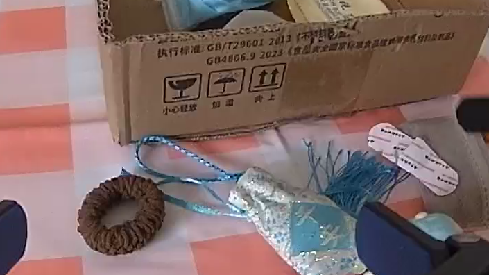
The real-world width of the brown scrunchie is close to 47 millimeters.
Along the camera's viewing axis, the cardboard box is 274 millimeters out.
